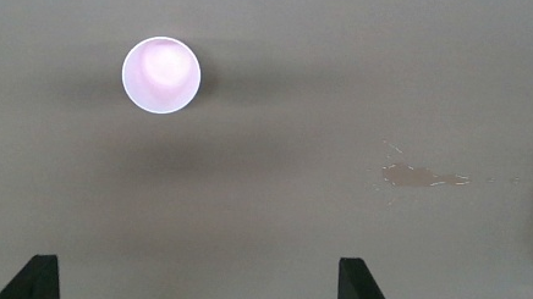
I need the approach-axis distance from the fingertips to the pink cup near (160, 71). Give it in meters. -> About 0.379 m
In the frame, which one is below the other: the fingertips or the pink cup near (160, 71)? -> The fingertips
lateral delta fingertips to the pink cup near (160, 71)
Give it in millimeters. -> 70 mm to the left
